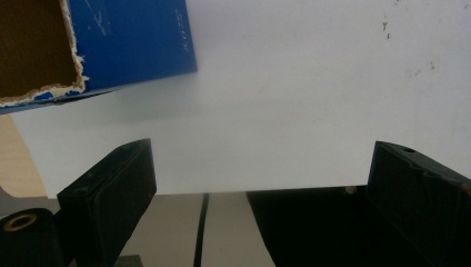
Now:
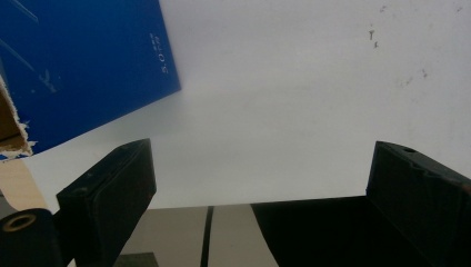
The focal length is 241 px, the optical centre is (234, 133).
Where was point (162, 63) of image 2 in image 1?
[184, 41]
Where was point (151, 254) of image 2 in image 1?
[137, 257]
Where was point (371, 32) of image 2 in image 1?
[384, 24]
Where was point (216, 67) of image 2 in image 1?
[233, 50]
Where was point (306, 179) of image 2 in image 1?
[314, 167]
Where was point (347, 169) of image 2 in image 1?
[354, 158]
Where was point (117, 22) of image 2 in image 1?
out of view
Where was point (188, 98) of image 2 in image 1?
[203, 80]
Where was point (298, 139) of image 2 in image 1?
[309, 126]
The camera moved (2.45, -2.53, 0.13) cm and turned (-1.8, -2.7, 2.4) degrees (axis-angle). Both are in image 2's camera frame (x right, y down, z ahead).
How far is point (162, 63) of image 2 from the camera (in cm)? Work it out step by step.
In image 1: (184, 41)
Lens distortion: small
Without the rotation = (184, 41) rotated by (1.8, 2.7, -2.4) degrees = (191, 35)
Disparity in x = 191 − 162 = 29 px
Pixels from centre = 191 − 234 = -43 px
Depth = (focal length × move right − pixels from centre × move ahead) / disparity = (241 × 2.45 − (-43) × 0.13) / 29 = (590.45 − (-5.59)) / 29 = 596.04 / 29 = 20.6 cm
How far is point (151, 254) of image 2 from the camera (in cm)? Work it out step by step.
In image 1: (137, 257)
Lens distortion: small
Without the rotation = (137, 257) rotated by (1.8, 2.7, -2.4) degrees = (156, 249)
Disparity in x = 156 − 151 = 5 px, too small to triangulate
Depth by eye ≈ 136.7 cm
